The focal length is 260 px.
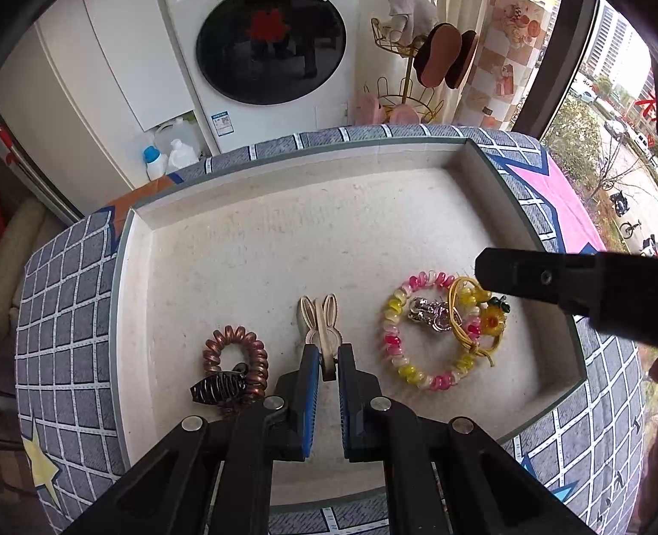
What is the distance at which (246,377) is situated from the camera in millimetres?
124

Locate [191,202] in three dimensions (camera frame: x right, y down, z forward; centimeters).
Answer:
(-10.8, -5.3, 18.4)

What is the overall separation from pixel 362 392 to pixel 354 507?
0.096 metres

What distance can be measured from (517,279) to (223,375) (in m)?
0.145

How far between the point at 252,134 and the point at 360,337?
106.0 cm

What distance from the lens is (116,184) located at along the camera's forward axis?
0.624 metres

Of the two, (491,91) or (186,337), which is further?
(491,91)

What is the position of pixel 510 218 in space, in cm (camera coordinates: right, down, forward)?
(13.8, -4.0, 16.4)

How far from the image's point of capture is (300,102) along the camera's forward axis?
0.875 m

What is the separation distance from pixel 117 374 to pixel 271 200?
0.167 meters

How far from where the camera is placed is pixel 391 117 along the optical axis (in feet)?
2.652

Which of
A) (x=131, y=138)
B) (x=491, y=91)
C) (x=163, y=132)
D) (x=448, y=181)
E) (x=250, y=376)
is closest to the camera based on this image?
(x=250, y=376)

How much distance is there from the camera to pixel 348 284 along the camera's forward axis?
164 mm

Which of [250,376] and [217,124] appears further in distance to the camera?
[217,124]

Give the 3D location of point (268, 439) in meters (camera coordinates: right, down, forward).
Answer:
(-0.017, 0.048, 0.062)

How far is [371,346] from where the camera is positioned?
0.481 feet

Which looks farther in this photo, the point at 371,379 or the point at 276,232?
the point at 276,232

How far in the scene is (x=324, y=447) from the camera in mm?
122

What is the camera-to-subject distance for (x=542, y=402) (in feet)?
0.363

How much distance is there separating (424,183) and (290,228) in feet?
0.380

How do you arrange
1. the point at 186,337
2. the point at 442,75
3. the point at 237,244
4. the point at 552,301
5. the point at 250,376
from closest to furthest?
1. the point at 552,301
2. the point at 250,376
3. the point at 186,337
4. the point at 237,244
5. the point at 442,75

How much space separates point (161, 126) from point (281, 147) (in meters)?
0.975

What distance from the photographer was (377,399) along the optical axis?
78 millimetres
